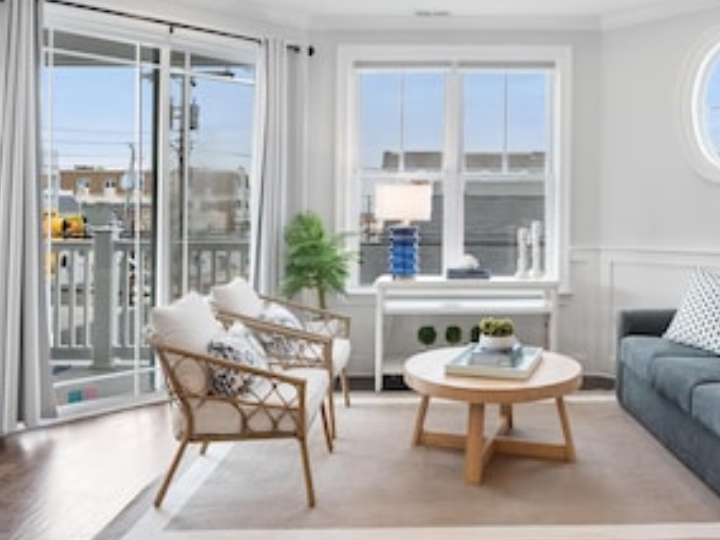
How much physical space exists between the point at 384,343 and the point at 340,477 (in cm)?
212

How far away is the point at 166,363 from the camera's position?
3.19 metres

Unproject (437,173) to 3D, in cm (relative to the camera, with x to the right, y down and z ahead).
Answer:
(61, -73, 560)

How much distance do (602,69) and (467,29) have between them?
1.03 m

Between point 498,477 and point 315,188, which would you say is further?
point 315,188

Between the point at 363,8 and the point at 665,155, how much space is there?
2.35 m

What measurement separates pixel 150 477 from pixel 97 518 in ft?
1.43

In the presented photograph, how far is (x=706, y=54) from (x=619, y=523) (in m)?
3.24

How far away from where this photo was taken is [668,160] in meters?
4.91

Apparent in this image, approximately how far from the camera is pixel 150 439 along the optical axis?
4306 mm

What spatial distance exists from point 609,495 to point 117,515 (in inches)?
79.2

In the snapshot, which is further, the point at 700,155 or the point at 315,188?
the point at 315,188

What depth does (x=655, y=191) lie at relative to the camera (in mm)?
5000

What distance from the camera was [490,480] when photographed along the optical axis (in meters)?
3.38

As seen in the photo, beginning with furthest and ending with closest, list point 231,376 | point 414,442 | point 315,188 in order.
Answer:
point 315,188, point 414,442, point 231,376

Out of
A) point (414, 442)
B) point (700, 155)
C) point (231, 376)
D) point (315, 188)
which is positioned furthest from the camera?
point (315, 188)

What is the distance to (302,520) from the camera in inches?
121

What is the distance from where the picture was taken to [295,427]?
3165 mm

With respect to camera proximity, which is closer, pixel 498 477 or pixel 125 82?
pixel 498 477

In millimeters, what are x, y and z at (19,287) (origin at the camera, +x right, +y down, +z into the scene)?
(-1800, 77, 4428)

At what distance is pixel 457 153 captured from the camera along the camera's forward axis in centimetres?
556

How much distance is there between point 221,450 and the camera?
13.2 ft

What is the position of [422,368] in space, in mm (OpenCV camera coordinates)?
(320, 468, 3651)
